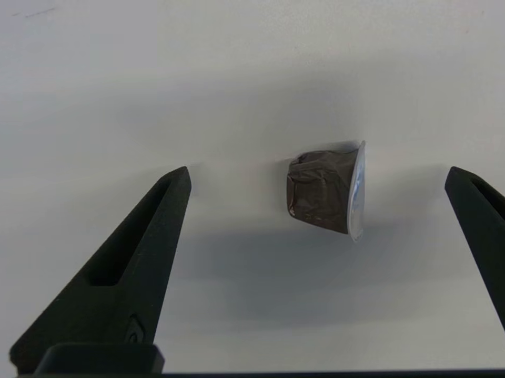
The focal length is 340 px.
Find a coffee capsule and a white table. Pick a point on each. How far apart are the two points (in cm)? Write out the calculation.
Coffee capsule: at (326, 190), depth ≈ 11.7 cm
White table: at (60, 79), depth ≈ 12.1 cm
Offset in the image plane ≈ 10.4 cm
Depth offset = 12.1 − 11.7 = 0.4 cm
Distance = √(offset in the image plane² + depth offset²) = √(10.4² + 0.4²) = 10.4 cm
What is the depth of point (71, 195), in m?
0.14
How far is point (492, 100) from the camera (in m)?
0.13
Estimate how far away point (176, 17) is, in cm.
11.5
